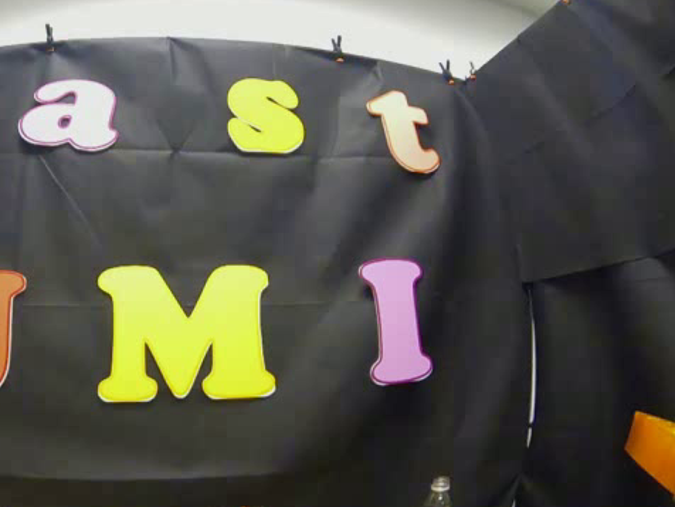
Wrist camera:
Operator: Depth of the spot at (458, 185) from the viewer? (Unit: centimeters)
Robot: 112.4 cm.
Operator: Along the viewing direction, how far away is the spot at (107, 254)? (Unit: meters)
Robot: 0.803 m.
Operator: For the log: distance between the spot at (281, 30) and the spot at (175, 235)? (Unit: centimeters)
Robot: 85.4 cm.
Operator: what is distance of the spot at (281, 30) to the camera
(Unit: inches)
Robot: 49.4 in.
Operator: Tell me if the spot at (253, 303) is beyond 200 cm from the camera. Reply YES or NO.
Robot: NO.
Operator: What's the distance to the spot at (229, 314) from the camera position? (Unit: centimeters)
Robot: 85.6 cm.
